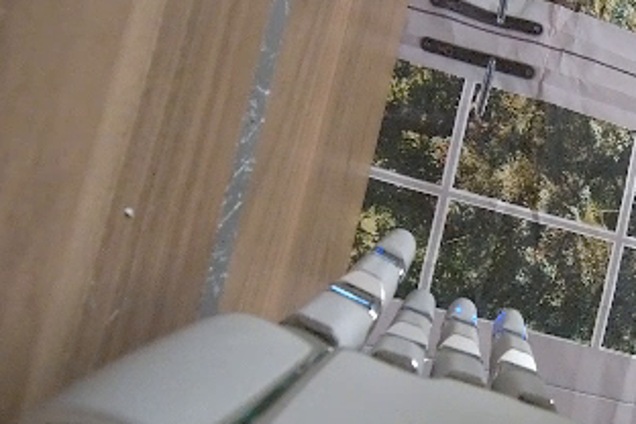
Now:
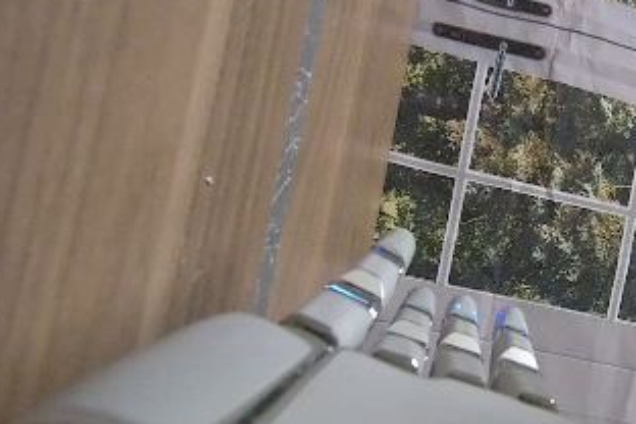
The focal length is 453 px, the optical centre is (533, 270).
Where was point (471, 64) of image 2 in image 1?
[459, 80]
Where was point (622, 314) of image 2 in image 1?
[607, 343]
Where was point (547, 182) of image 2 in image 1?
[533, 204]
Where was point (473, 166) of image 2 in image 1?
[457, 184]
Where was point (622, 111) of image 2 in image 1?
[612, 133]
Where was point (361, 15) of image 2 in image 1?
[335, 29]
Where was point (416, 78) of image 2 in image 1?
[401, 92]
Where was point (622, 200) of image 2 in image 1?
[609, 225]
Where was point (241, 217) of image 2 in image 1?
[175, 248]
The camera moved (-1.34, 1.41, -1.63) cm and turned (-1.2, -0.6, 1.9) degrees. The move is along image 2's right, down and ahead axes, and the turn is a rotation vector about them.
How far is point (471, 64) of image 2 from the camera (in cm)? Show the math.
Match in image 1: (459, 80)
Lens distortion: small, but non-square pixels can throw off triangulation
Depth ≈ 49.6 cm
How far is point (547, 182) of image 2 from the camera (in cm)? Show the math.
Match in image 1: (533, 204)
Lens distortion: small
Without the rotation = (533, 204) rotated by (1.2, 0.6, -1.9) degrees = (535, 194)
Shift in x = 535 - 547 = -12 px
Pixels from centre = 535 - 533 = 2 px
Depth = (focal length × move right - pixels from centre × move ahead) / shift = (453 × (-1.34) - 2 × (-1.63)) / (-12) = (-607.02 - (-3.26)) / (-12) = -603.76 / (-12) = 50.3 cm
